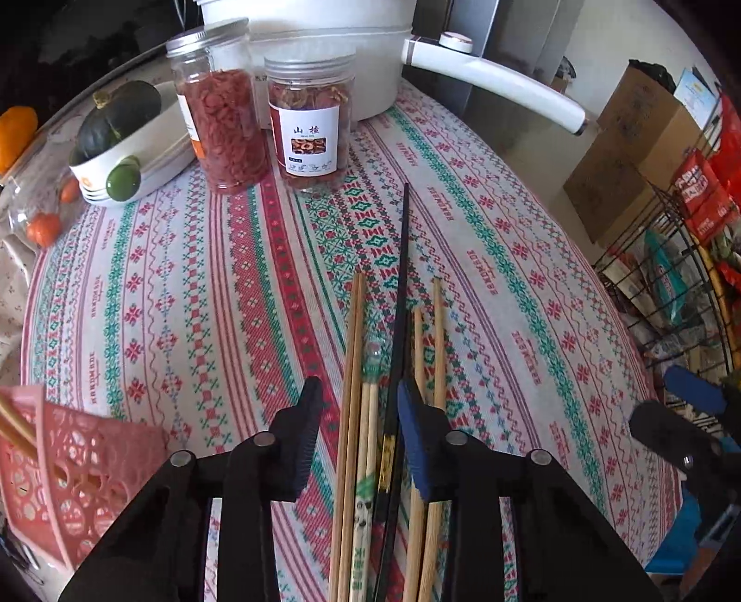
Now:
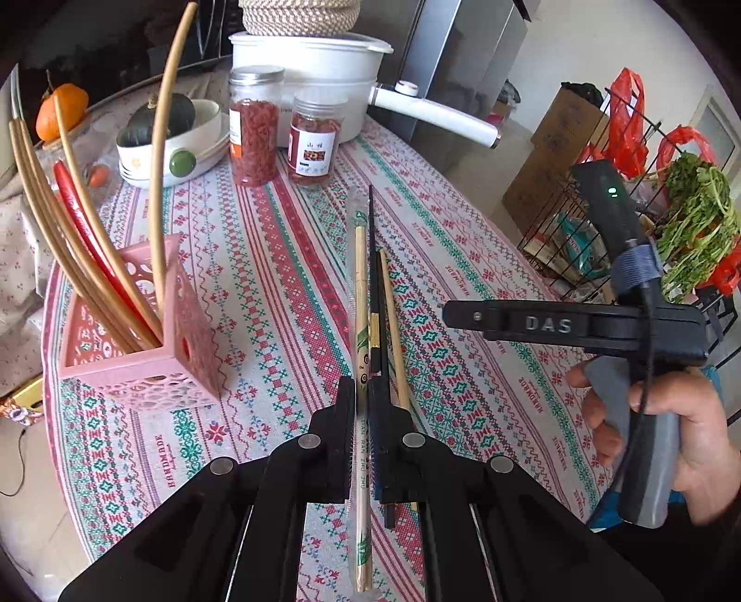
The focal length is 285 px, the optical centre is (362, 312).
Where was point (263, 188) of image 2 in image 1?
[245, 196]
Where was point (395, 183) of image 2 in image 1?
[444, 180]
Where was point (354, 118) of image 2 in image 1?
[378, 83]
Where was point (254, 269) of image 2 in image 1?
[215, 344]
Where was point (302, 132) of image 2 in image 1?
[284, 111]
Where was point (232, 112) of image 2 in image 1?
[179, 97]
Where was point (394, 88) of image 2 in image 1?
[438, 42]
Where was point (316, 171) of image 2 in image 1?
[316, 168]
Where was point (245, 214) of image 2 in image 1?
[213, 243]
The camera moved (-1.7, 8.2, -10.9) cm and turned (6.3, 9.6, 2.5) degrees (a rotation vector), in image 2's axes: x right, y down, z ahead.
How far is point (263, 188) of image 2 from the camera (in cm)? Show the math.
Match in image 1: (245, 196)
Lens distortion: too large to triangulate
Depth by eye ~ 31.2 cm
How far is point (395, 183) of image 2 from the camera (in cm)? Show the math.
Match in image 1: (444, 180)
Lens distortion: too large to triangulate
Depth by eye ~ 37.1 cm
